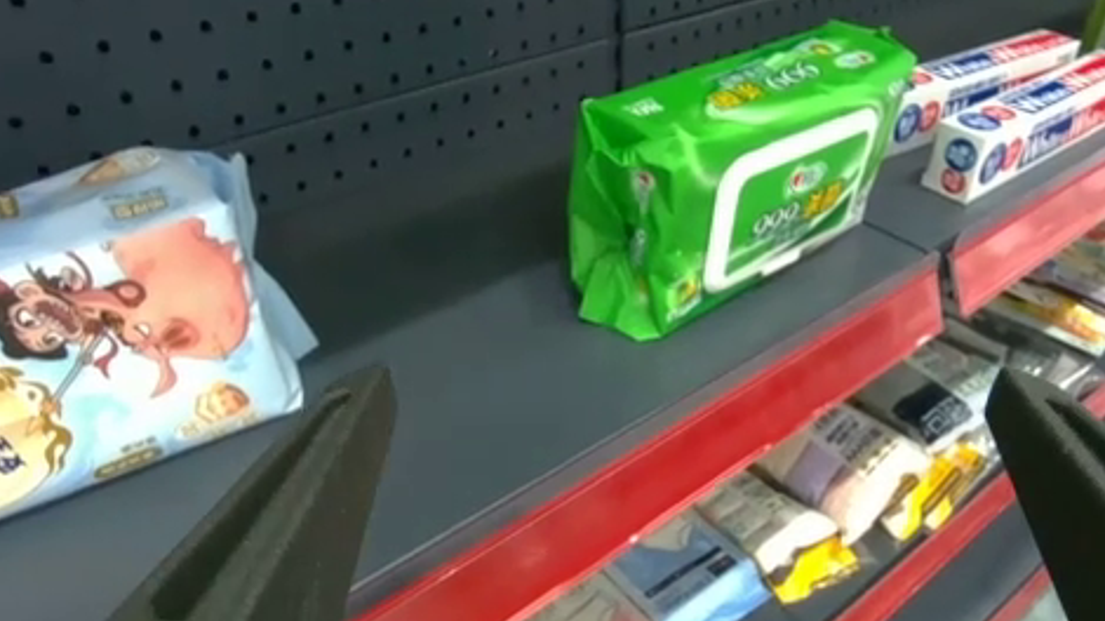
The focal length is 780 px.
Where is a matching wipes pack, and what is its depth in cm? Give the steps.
Position in the image: (50, 342)
Edge pixels: (5, 193), (110, 475)
Span in the image = sqrt((110 - 5)^2 + (475 - 193)^2) = 301 px
Physical span ≈ 11.8 cm
Depth = focal length * physical span / span in the image = 780 * 11.8 / 301 = 30.6 cm
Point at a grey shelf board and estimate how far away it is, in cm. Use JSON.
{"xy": [476, 401], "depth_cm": 36.5}
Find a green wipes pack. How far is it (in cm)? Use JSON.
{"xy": [746, 163], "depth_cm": 35.0}
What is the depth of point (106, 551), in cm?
30.8
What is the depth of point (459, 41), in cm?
54.0
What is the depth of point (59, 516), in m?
0.324
